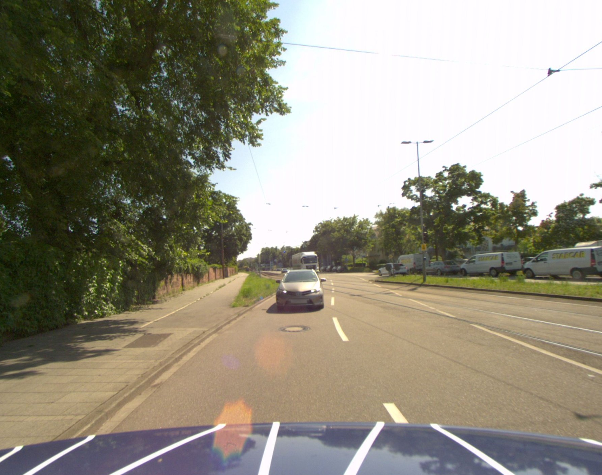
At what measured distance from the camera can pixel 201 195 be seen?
824cm

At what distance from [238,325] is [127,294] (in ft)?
22.9

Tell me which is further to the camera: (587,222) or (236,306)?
(587,222)

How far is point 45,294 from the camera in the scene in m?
7.19

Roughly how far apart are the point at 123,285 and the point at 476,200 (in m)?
37.8

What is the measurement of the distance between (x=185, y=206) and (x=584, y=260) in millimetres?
22103

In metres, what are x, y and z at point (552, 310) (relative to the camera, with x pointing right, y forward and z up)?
(7.52, 9.78, -2.25)

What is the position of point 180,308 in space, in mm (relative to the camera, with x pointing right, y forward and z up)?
(-5067, 12248, -2964)

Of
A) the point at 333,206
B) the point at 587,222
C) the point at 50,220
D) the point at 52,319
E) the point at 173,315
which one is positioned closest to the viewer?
the point at 52,319

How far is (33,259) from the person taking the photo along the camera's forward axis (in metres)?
7.03

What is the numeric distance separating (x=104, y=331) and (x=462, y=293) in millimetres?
14993

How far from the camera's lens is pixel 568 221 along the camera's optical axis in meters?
47.3

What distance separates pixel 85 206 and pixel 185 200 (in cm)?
430

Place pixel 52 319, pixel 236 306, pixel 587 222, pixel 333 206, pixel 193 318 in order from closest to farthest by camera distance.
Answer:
pixel 52 319 → pixel 193 318 → pixel 236 306 → pixel 333 206 → pixel 587 222

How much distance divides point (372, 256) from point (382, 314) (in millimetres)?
68116

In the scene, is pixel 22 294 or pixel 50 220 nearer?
pixel 22 294

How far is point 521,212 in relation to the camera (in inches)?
1019

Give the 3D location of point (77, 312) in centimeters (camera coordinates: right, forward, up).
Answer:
(-636, 806, -212)

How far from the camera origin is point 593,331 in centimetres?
703

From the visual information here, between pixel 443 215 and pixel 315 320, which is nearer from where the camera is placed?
pixel 315 320

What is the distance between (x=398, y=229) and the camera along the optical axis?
154 feet

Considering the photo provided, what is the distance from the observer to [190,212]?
28.6 ft

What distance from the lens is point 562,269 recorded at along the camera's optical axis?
799 inches
